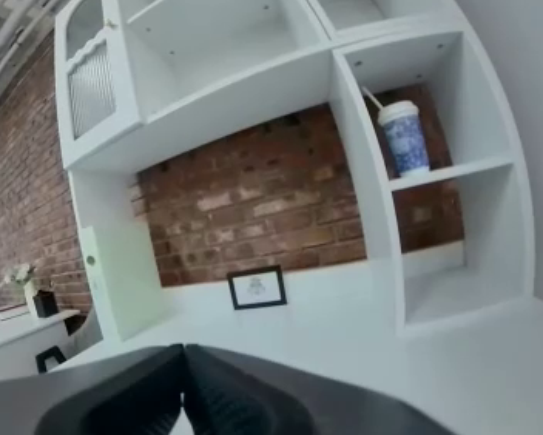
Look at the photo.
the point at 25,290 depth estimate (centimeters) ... 71.9
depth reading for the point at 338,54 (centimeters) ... 38.8
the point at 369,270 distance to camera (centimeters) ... 62.0
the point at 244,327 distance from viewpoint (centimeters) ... 52.4
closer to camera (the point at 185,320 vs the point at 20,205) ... point at 185,320
